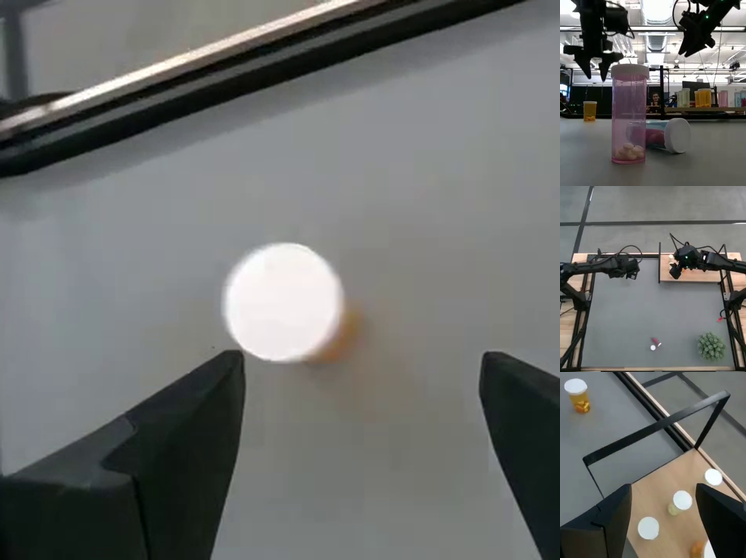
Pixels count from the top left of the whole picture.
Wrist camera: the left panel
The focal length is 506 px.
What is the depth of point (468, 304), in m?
0.24
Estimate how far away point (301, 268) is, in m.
0.19
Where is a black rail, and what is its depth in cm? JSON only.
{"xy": [223, 70], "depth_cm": 27.3}
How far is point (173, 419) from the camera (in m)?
0.07
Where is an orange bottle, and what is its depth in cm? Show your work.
Position in the image: (285, 304)
Edge pixels: (223, 303), (346, 303)
Size in pixels = 346 - 223 = 123 px
Real size ≈ 4.7 cm
Depth = focal length * real size / size in pixels = 506 * 4.7 / 123 = 19.3 cm
